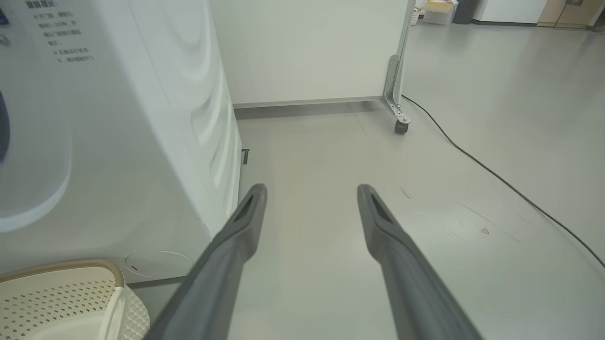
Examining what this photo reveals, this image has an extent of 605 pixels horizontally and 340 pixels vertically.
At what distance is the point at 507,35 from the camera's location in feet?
6.521

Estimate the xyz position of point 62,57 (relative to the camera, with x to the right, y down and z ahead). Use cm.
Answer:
(-19.8, -10.6, 18.1)

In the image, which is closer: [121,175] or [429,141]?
[121,175]

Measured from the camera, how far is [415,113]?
992 mm

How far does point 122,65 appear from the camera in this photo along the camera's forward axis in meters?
0.197

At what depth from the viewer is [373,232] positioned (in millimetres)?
99

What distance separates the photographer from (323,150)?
801 mm

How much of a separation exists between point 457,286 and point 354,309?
218mm

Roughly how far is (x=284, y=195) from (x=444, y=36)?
227.5cm

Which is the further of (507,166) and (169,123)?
(507,166)

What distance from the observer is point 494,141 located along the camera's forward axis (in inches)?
32.61

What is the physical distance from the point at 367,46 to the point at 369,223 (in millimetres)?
849

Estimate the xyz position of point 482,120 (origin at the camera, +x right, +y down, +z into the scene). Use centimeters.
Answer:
(74.5, -26.9, 93.8)

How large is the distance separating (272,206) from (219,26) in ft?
1.837

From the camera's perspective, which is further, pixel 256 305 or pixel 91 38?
pixel 256 305

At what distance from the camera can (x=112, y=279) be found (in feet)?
1.223

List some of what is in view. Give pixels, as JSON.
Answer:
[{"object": "cable", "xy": [496, 174]}]

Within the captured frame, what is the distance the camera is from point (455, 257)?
507 mm
